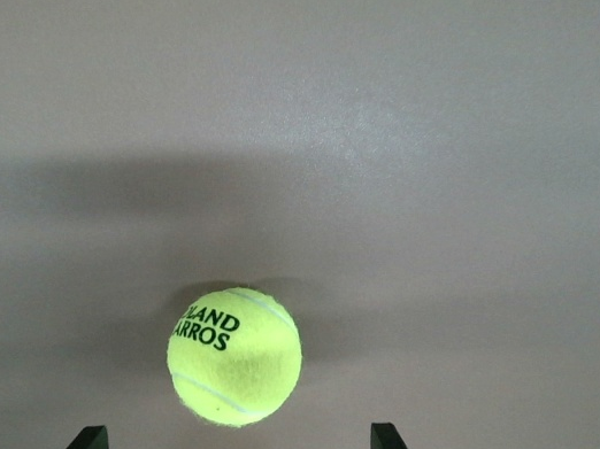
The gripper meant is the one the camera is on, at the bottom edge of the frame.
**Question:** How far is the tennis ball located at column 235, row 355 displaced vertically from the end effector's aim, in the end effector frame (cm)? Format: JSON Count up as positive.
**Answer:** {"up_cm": 1.7}

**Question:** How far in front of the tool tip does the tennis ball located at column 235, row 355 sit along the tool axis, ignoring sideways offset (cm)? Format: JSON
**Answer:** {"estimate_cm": 4.0}

